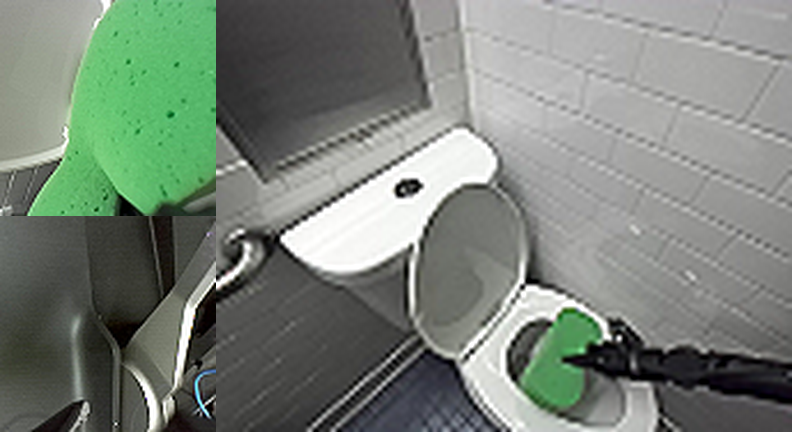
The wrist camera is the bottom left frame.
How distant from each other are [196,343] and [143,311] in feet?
0.585

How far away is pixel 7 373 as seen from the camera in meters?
0.211

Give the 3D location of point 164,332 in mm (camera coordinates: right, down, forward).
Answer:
(62, 9, 225)

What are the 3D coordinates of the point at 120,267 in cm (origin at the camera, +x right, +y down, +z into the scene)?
(2.2, -9.6, 35.4)

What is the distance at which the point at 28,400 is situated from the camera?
0.729 ft

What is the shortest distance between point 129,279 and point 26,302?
19.7 centimetres

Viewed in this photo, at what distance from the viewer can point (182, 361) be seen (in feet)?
0.702

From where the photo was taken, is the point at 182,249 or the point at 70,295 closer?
the point at 70,295

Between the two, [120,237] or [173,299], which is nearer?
[173,299]

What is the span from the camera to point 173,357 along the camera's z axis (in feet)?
0.715

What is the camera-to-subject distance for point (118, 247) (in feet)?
1.166

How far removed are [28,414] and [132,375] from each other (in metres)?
0.123

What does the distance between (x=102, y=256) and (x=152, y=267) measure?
11.5 centimetres

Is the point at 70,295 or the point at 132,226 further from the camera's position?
the point at 132,226

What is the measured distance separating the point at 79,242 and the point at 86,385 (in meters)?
0.182

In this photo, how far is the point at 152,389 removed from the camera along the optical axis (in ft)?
0.757

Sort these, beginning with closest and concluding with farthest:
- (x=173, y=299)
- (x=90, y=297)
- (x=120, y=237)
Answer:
(x=173, y=299), (x=90, y=297), (x=120, y=237)

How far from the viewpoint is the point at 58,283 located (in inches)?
9.67

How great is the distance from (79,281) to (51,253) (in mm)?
45

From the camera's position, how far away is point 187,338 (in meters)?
0.211

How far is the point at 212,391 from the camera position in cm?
31.1

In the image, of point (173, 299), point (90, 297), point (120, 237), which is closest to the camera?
point (173, 299)

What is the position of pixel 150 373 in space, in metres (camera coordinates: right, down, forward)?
(0.049, 0.057, 0.234)
